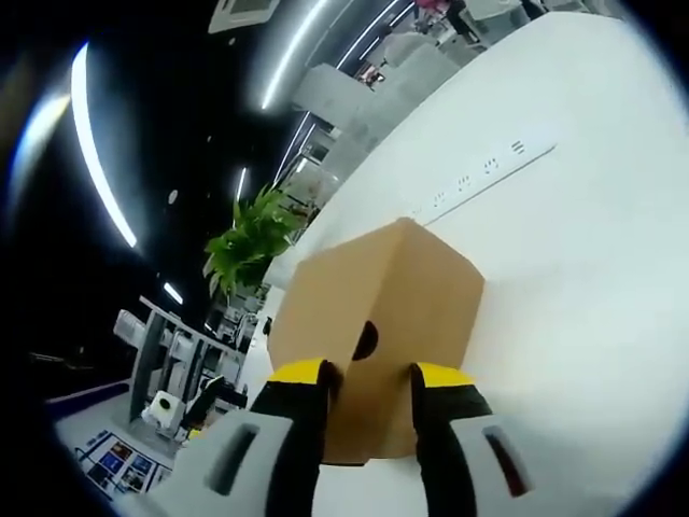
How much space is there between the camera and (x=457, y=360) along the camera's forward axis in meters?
0.146

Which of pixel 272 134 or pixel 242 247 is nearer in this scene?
pixel 242 247

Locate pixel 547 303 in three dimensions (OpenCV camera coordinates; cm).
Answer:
(12.7, 2.7, 11.4)

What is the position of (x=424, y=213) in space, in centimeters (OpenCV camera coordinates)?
(8.9, -7.0, 30.7)

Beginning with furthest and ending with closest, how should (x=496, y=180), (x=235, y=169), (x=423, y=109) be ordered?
(x=235, y=169), (x=423, y=109), (x=496, y=180)

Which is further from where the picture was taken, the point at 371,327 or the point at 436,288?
the point at 436,288

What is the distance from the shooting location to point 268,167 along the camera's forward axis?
16.152 ft

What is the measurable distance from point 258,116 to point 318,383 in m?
4.909

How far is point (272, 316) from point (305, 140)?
5.233 meters

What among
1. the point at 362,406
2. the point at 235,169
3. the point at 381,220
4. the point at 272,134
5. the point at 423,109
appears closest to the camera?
the point at 362,406

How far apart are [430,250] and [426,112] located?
600 millimetres

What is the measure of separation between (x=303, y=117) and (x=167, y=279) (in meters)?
4.727

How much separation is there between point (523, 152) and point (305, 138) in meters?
5.838

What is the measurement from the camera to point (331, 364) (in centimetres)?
11.5

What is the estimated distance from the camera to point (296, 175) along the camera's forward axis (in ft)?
17.702

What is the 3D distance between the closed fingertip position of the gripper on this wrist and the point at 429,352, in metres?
0.031

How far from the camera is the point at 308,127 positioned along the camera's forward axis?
15.728ft

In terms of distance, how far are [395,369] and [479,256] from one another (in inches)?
5.24

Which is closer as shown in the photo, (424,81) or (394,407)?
(394,407)

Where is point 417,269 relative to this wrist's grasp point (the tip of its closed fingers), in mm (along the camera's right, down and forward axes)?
(21, -51, 2)

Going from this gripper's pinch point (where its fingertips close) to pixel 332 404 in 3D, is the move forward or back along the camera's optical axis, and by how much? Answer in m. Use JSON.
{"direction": "back", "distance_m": 0.029}

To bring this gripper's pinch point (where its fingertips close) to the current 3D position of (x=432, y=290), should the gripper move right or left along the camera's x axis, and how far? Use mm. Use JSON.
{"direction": "right", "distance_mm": 32}

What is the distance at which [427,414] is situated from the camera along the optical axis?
66 millimetres

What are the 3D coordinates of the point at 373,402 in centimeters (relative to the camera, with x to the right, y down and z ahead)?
(0.6, 7.6, 10.7)

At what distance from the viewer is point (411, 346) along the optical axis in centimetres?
12.3

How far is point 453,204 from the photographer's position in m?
0.257

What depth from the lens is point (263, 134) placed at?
4092 mm
